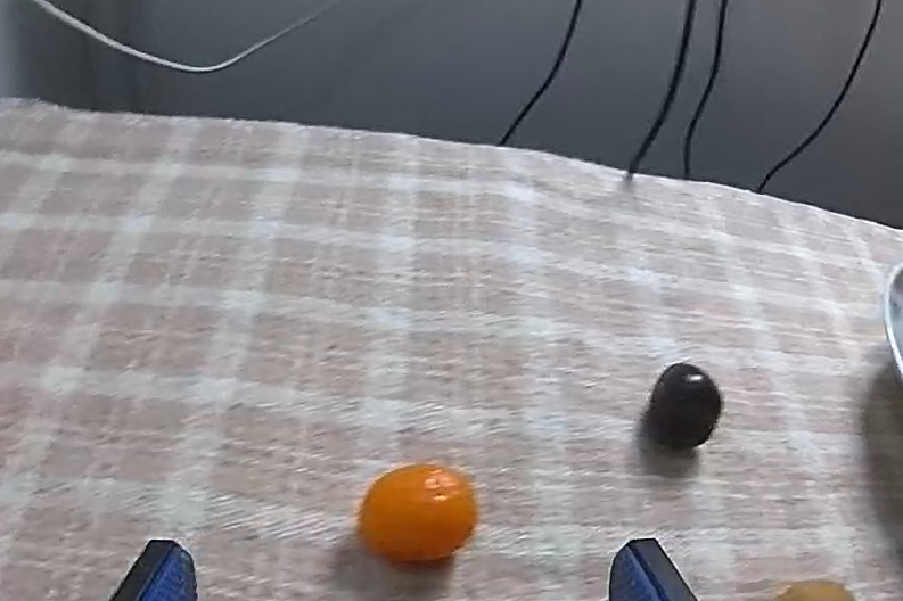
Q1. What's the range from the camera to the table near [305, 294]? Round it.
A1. 23 cm

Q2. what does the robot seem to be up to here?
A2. it seems to be reaching to pick up one of the small round items on the table.

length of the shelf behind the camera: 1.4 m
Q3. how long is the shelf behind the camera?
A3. the shelf behind the camera is 1.4 m long.

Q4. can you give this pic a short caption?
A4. gripper over a checked tablecloth

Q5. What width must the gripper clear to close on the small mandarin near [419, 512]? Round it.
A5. 3 cm

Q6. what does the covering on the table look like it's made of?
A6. woven fabric

